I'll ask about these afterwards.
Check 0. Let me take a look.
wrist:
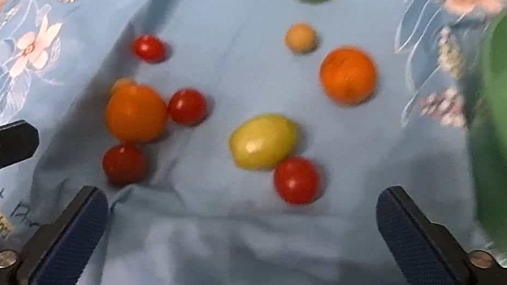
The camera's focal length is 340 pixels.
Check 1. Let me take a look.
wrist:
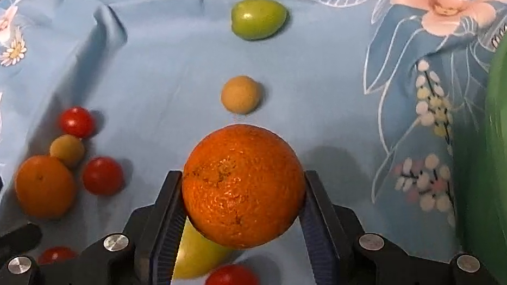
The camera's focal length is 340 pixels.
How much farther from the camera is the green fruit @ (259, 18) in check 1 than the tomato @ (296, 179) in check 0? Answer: 2.7 inches
